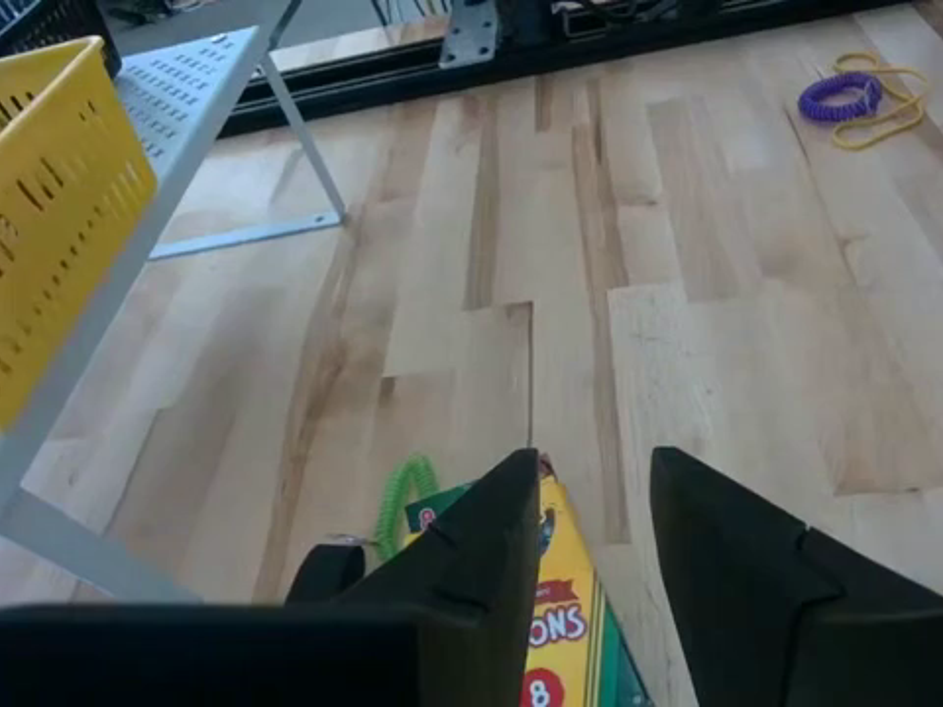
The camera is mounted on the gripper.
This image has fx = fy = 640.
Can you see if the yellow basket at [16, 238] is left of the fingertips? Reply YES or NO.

YES

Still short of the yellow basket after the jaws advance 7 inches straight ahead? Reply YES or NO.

NO

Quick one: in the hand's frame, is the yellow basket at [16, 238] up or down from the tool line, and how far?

up by 0.9 inches

